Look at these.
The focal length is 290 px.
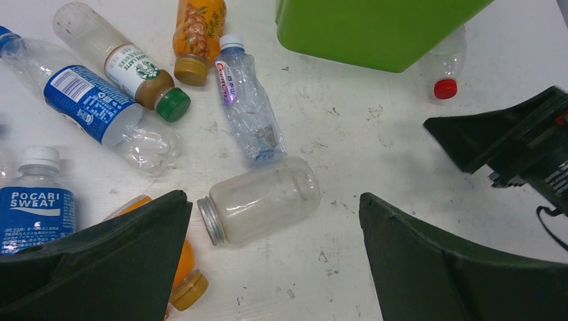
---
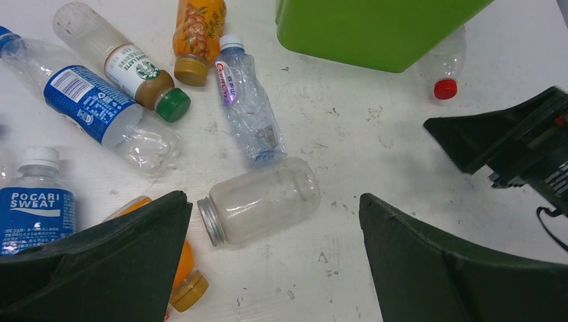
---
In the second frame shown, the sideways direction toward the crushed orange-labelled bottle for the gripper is left.
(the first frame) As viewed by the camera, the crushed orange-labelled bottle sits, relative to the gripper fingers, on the left.
